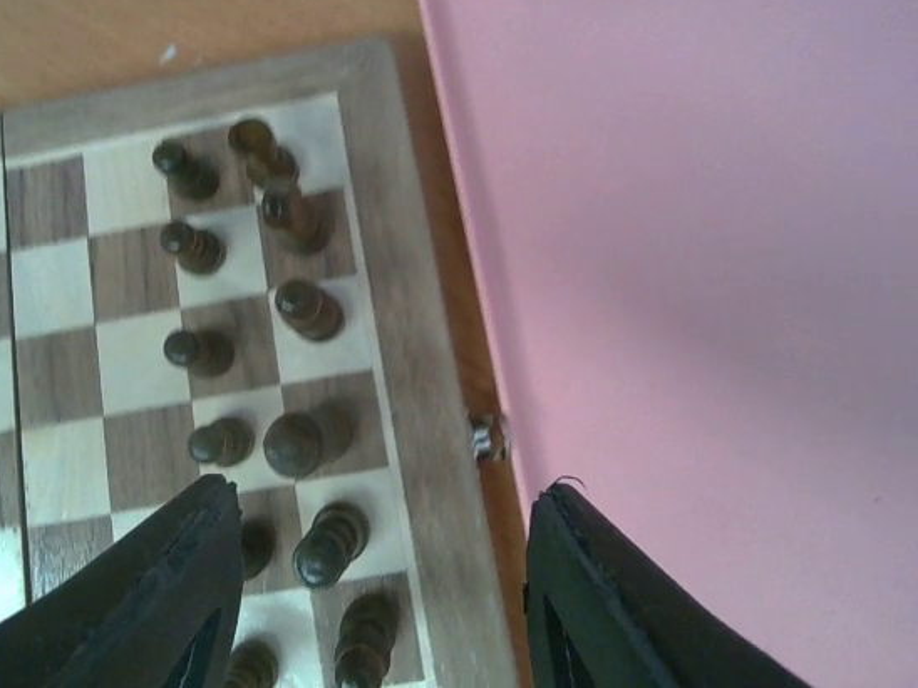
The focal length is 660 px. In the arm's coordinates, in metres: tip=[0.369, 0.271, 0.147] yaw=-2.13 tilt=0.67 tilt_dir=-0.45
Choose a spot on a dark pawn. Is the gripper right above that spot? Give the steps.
Dark pawn: pixel (335, 538)
Where the gripper would land: (423, 472)
Error right in the image ≈ -0.020 m
Error up in the image ≈ -0.014 m
Image right, in the arm's axes = (cos(yaw), sin(yaw)) = (cos(-2.13), sin(-2.13)) = (-0.531, -0.848)
Image up, in the arm's axes = (-sin(yaw), cos(yaw)) = (0.848, -0.531)
Move = error right × image right + error up × image up = -0.020 × (-0.531, -0.848) + (-0.014) × (0.848, -0.531) = (-0.001, 0.024) m
Target = tip + move = (0.369, 0.271) + (-0.001, 0.024) = (0.368, 0.295) m
Distance to move = √((-0.001)² + 0.024²) = 0.024 m
Lined up (within 0.02 m)? 0.024 ≥ 0.02, so no
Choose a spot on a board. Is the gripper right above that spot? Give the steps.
Board: pixel (22, 415)
Where the gripper would land: (423, 472)
Error right in the image ≈ -0.131 m
Error up in the image ≈ 0.016 m
Image right, in the arm's axes = (cos(yaw), sin(yaw)) = (cos(-2.13), sin(-2.13)) = (-0.531, -0.848)
Image up, in the arm's axes = (-sin(yaw), cos(yaw)) = (0.848, -0.531)
Move = error right × image right + error up × image up = -0.131 × (-0.531, -0.848) + 0.016 × (0.848, -0.531) = (0.083, 0.103) m
Target = tip + move = (0.369, 0.271) + (0.083, 0.103) = (0.452, 0.374) m
Distance to move = √(0.083² + 0.103²) = 0.132 m
Lined up (within 0.02 m)? 0.132 ≥ 0.02, so no
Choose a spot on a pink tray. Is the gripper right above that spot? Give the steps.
Pink tray: pixel (680, 123)
Where the gripper would land: (423, 472)
Error right in the image ≈ 0.093 m
Error up in the image ≈ 0.122 m
Image right, in the arm's axes = (cos(yaw), sin(yaw)) = (cos(-2.13), sin(-2.13)) = (-0.531, -0.848)
Image up, in the arm's axes = (-sin(yaw), cos(yaw)) = (0.848, -0.531)
Move = error right × image right + error up × image up = 0.093 × (-0.531, -0.848) + 0.122 × (0.848, -0.531) = (0.054, -0.144) m
Target = tip + move = (0.369, 0.271) + (0.054, -0.144) = (0.423, 0.127) m
Distance to move = √(0.054² + (-0.144)²) = 0.154 m
Lined up (within 0.02 m)? 0.154 ≥ 0.02, so no
